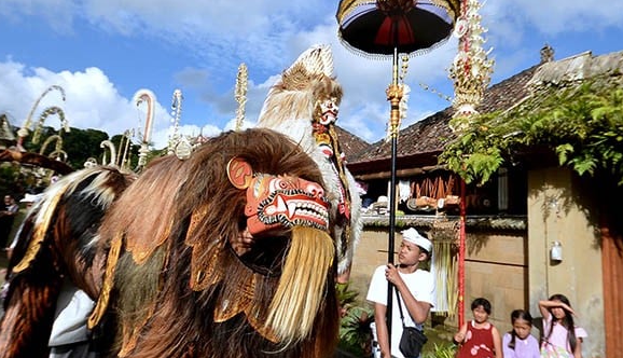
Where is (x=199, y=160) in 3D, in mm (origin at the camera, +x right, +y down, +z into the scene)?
(-406, -69, 1431)

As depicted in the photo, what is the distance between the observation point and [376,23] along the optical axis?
3.76 metres

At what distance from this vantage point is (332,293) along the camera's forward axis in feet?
4.78

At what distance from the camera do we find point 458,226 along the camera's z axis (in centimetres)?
610

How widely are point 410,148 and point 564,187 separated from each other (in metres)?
3.74

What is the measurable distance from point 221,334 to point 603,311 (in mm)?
5327

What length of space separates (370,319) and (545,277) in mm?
2129

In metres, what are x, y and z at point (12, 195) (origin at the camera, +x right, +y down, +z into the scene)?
(-5.44, 0.30, 6.94)

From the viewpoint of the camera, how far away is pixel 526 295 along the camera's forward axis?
5363 millimetres

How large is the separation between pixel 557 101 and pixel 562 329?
8.35 feet

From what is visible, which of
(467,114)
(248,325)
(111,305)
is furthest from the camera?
(467,114)

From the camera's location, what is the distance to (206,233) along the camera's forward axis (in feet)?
4.32

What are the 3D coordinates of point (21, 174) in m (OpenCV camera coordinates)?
(-5.16, -0.09, 6.79)

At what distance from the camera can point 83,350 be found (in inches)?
90.1

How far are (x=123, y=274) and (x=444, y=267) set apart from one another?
5.62 m

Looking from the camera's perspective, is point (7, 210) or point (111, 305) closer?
point (111, 305)

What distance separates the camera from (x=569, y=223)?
16.3 ft

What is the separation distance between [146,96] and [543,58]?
1323 centimetres

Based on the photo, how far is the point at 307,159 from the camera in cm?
157

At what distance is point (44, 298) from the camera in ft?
7.09

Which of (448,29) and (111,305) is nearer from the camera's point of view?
(111,305)

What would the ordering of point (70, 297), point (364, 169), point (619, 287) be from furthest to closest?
1. point (364, 169)
2. point (619, 287)
3. point (70, 297)
